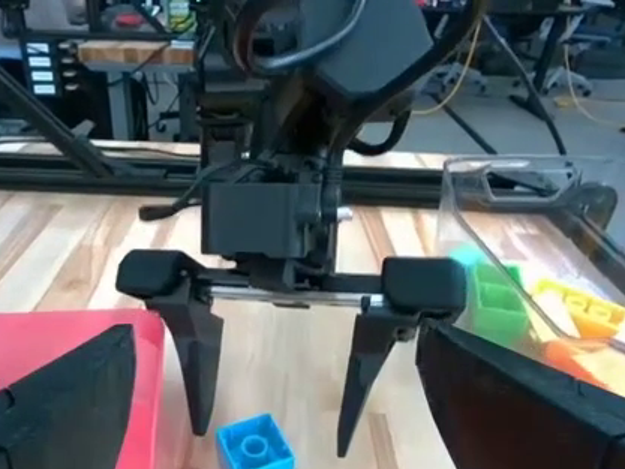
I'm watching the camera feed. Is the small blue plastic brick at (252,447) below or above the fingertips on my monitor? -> below
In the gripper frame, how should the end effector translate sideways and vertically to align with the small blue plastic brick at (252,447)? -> left: 0.5 cm; down: 12.9 cm
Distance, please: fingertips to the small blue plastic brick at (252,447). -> 17.5 cm
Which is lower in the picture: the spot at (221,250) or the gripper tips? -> the gripper tips
